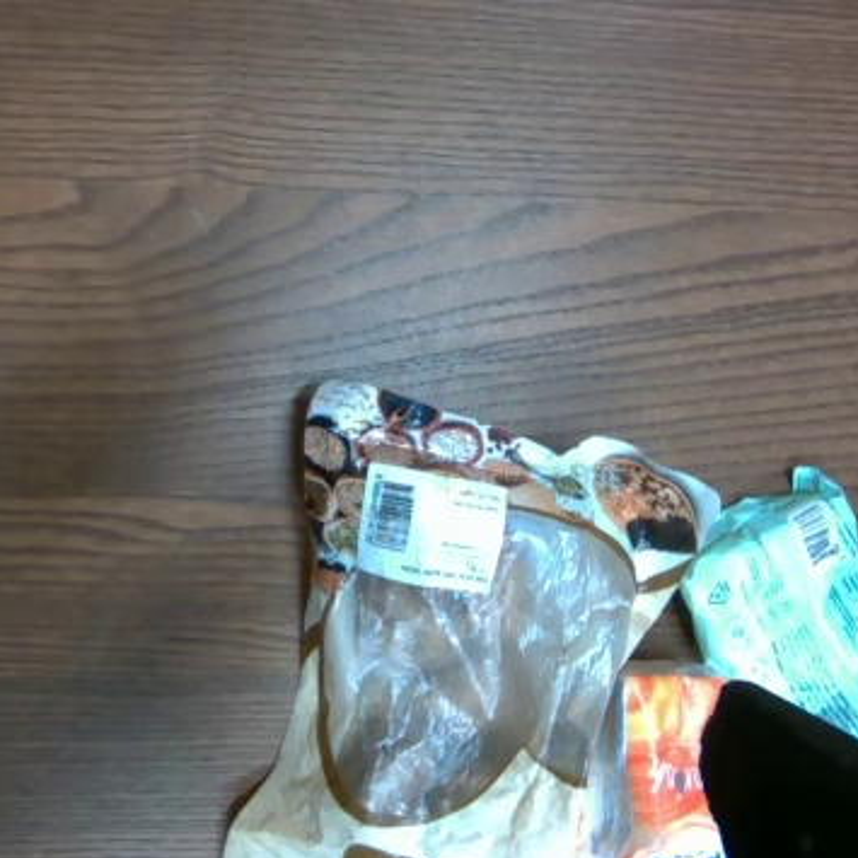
A straight line from the white barcode label located at (433, 518) to the snack bag located at (494, 542) would be 2.2 centimetres long.
The real width of the white barcode label located at (433, 518) is roughly 4.8 centimetres.
From the viewpoint of this photo, the white barcode label located at (433, 518) is 27.0 centimetres away.
